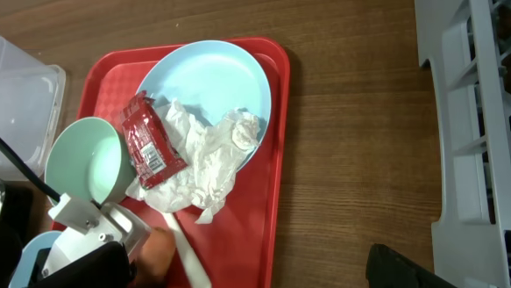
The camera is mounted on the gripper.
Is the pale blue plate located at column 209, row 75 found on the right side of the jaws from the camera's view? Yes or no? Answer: No
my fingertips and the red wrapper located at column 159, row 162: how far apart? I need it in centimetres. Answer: About 23.6 centimetres straight-line.
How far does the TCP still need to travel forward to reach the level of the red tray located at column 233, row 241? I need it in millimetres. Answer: 163 millimetres forward.
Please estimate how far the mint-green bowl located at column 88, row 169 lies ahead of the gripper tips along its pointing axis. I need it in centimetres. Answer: 26.8 centimetres in the pointing direction.
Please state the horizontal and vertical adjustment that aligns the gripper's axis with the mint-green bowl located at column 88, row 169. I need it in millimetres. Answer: Go 215 millimetres to the left and 110 millimetres down.
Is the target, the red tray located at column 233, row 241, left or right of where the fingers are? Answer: Looks like left.
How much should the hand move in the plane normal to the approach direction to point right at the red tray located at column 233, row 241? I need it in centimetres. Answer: To center the red tray located at column 233, row 241 on the tool axis, the gripper moves 1.3 centimetres to the left and 14.1 centimetres down.
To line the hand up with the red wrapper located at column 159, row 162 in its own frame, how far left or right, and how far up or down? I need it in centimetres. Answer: The sideways and vertical offset from the gripper's axis to the red wrapper located at column 159, row 162 is 9.5 centimetres to the left and 6.7 centimetres down.
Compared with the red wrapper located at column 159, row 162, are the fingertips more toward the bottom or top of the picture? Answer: The fingertips are closer to the bottom edge than the red wrapper located at column 159, row 162.
